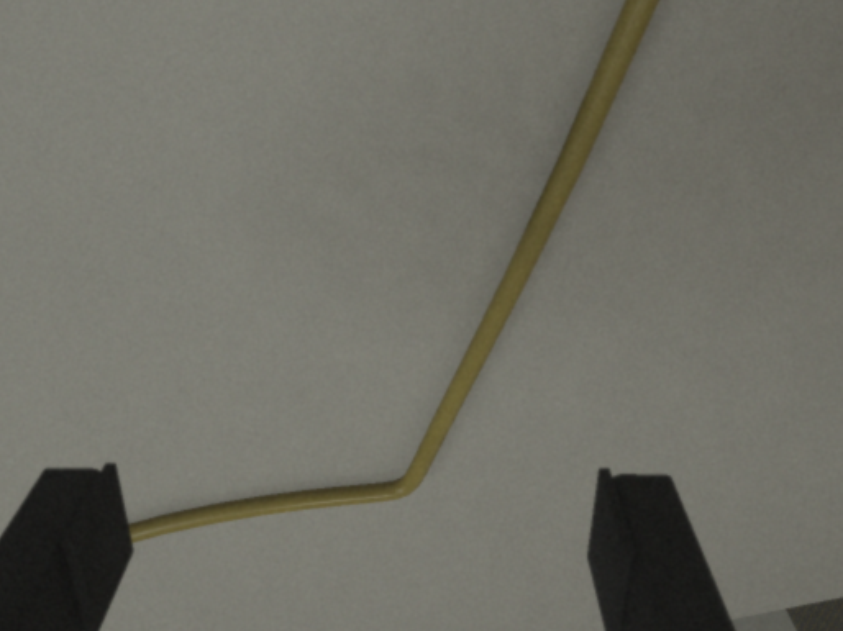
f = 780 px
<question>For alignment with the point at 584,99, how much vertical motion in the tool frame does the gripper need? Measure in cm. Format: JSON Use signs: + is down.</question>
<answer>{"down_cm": -5.0}</answer>
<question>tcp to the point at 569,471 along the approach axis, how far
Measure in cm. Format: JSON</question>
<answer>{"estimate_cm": 12.2}</answer>
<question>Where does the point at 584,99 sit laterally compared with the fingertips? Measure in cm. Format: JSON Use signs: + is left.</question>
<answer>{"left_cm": -4.5}</answer>
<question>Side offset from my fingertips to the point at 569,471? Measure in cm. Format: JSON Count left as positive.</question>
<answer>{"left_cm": -6.3}</answer>
